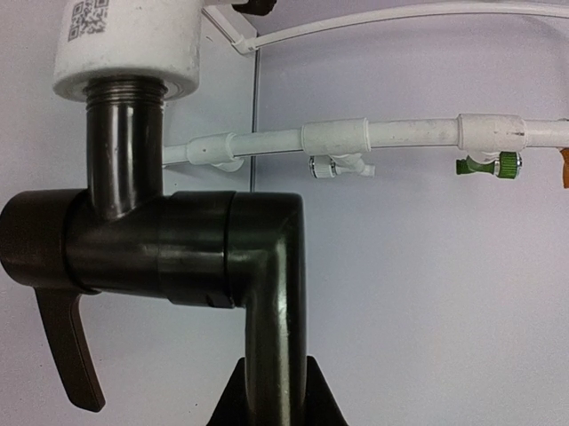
Does the spot at pixel column 436, row 104 fall at a range of less than 40 centimeters from the camera? Return JSON.
=> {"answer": false}
Find the distance between the spot at pixel column 393, row 303 and the camera. Measure in cm. Return JSON.
=> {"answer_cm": 59.8}
Could you tell me how far apart the spot at pixel column 381, row 291 and the spot at pixel column 393, row 303 really are in cm? Return JSON.
=> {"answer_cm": 3.7}
Give me the range from the camera to the spot at pixel column 148, row 179. Measure in cm. Return JSON.
=> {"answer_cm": 6.4}
